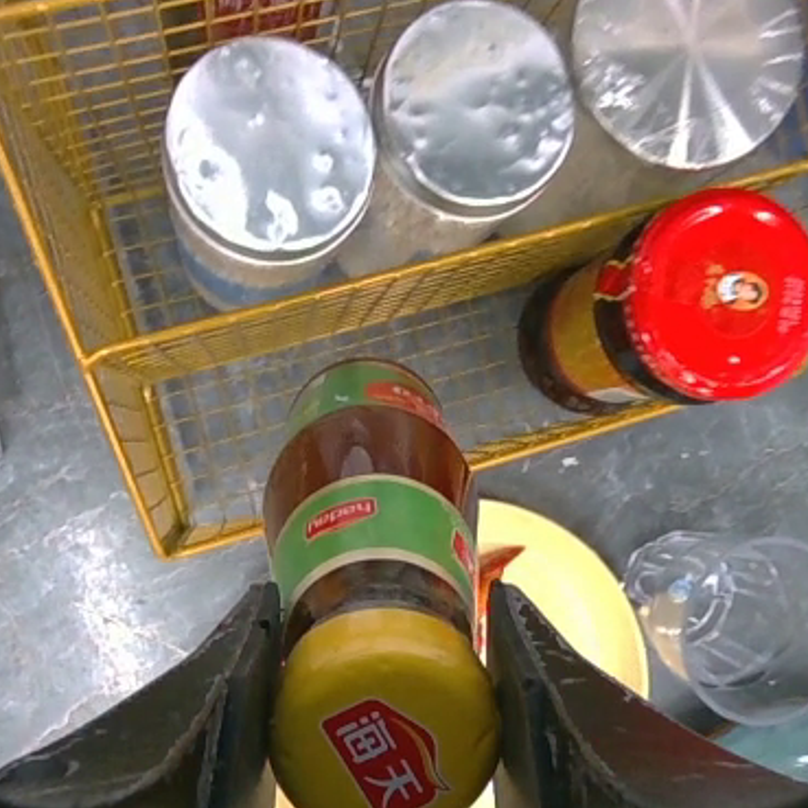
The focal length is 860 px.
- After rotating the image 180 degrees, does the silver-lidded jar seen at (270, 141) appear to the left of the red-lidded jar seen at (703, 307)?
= no
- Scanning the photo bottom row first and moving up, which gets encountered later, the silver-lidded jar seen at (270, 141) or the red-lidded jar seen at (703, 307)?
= the silver-lidded jar
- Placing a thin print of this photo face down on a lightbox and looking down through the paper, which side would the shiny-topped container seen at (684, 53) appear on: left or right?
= left
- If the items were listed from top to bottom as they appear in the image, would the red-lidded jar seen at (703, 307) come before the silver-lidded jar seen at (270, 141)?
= no
